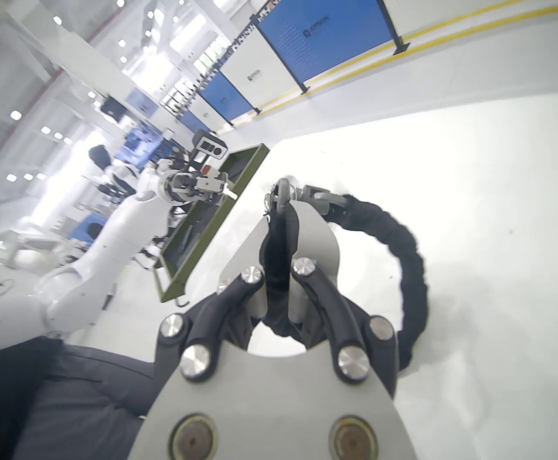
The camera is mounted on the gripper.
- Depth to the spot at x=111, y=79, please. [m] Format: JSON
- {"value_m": 4.876}
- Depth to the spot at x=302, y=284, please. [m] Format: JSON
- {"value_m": 0.082}
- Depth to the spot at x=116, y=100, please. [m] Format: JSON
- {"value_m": 5.075}
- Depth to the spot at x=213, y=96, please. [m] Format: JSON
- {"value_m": 4.176}
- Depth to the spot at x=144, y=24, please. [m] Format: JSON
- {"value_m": 5.653}
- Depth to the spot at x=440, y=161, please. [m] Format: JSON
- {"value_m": 0.308}
